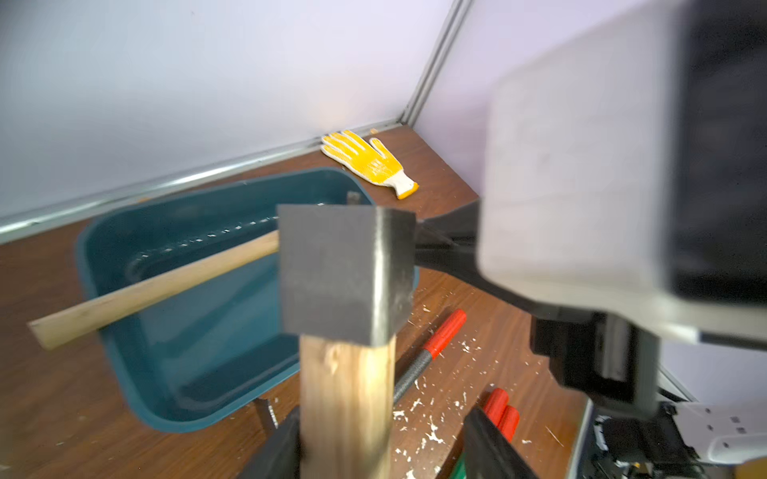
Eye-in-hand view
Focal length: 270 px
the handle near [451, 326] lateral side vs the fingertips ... right
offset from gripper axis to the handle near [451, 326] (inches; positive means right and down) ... [4.4, 8.0]
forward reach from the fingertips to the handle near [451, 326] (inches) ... 11.4
